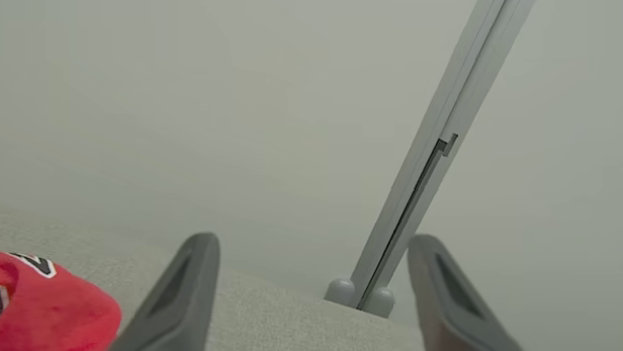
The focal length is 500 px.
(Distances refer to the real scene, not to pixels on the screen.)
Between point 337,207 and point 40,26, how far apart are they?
458mm

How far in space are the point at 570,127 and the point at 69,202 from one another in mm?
725

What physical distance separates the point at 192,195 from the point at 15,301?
1.624 ft

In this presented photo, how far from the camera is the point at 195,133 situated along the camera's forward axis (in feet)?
2.26

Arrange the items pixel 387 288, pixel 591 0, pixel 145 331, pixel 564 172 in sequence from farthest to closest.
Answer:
pixel 387 288
pixel 564 172
pixel 591 0
pixel 145 331

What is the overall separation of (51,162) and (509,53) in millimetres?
648

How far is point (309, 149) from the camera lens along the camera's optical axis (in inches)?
27.08

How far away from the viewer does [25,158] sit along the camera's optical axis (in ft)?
2.35

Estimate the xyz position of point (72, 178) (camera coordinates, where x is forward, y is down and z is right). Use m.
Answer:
(0.722, 0.006, -0.347)

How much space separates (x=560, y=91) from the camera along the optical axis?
0.66m

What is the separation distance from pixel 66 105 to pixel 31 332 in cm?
53.1

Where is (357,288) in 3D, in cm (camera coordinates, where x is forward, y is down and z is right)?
(76.4, 17.9, 7.1)

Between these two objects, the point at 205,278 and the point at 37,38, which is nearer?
the point at 205,278

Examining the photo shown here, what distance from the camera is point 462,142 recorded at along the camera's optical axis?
68.7 cm

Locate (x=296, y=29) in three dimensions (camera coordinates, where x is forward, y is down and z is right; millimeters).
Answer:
(639, -182, -19)

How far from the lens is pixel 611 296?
750 mm

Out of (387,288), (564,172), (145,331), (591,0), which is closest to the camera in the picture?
(145,331)

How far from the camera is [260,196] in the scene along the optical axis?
0.71m

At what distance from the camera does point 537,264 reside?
2.427 ft

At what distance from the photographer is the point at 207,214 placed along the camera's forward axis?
2.392 feet

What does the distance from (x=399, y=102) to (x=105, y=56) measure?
0.39 meters

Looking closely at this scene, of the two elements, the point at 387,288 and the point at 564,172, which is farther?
the point at 387,288

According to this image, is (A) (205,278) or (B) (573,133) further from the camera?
(B) (573,133)
